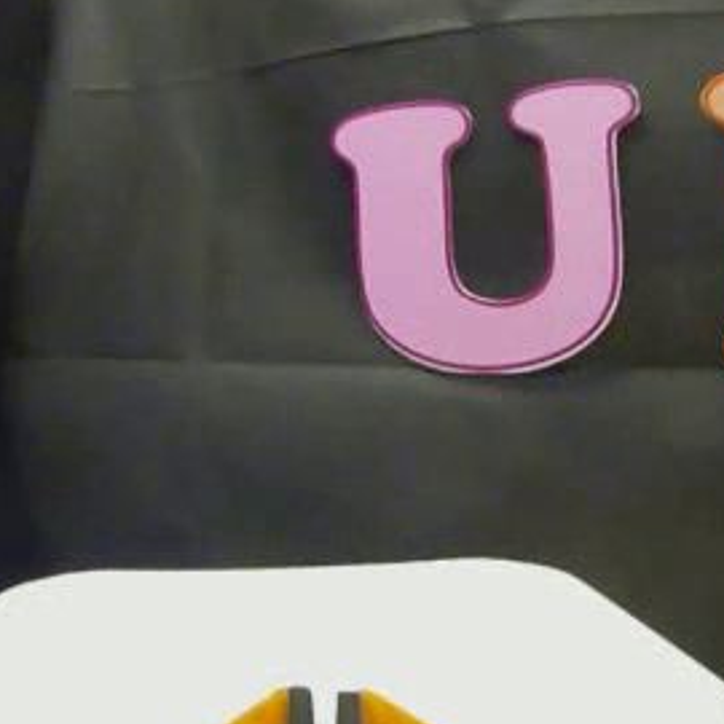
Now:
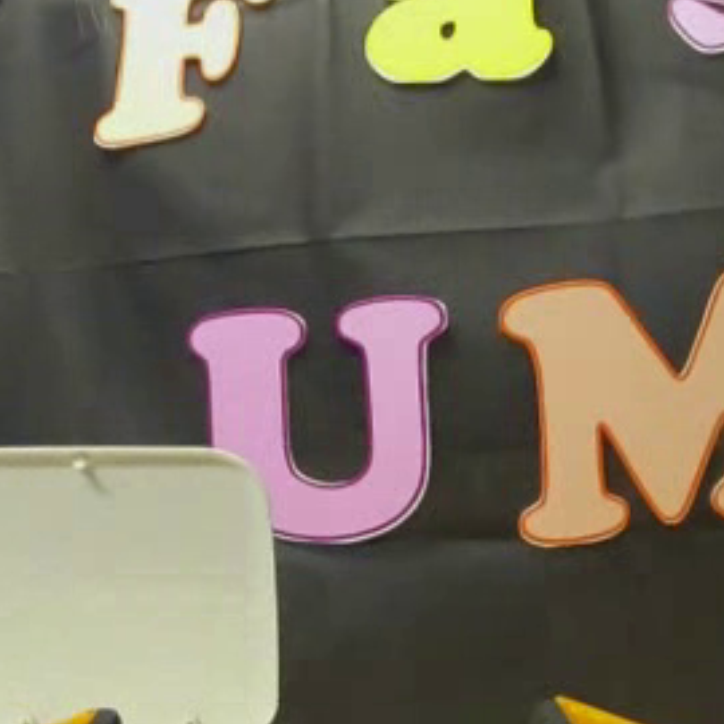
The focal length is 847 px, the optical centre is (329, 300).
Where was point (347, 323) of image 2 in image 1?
[521, 111]
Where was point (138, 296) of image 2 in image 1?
[271, 99]
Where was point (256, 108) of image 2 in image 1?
out of view
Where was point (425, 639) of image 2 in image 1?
[610, 492]
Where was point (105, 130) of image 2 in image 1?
out of view
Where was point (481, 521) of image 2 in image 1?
[679, 345]
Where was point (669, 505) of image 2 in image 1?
out of view
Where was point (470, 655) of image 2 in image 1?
[662, 511]
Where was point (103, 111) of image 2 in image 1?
out of view
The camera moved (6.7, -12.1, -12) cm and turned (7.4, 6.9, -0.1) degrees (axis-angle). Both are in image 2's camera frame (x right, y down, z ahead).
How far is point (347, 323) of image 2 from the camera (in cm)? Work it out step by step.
Match in image 1: (521, 111)
Lens distortion: too large to triangulate
Estimated depth ≈ 94.0 cm
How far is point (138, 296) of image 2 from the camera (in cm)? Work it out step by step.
Match in image 1: (271, 99)
Lens distortion: too large to triangulate
Estimated depth ≈ 102.4 cm
